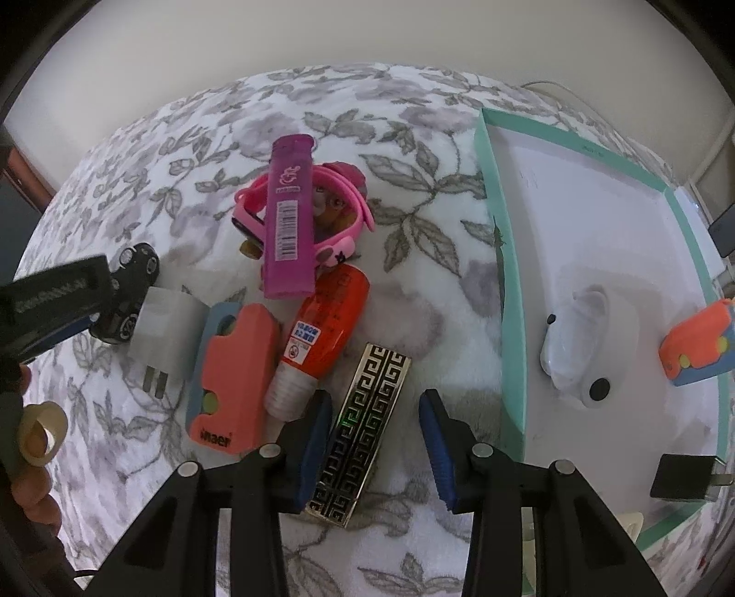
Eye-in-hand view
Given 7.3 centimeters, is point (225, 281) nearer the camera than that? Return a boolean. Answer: False
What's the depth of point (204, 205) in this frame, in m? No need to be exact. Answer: Approximately 0.18 meters.
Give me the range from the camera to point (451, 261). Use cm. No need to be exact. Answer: Approximately 15 centimeters.
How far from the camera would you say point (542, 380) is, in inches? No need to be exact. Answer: Approximately 5 inches.
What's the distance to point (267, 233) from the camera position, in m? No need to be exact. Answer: Approximately 0.10 meters.
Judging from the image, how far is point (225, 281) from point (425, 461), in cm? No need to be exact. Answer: Approximately 15 centimeters.
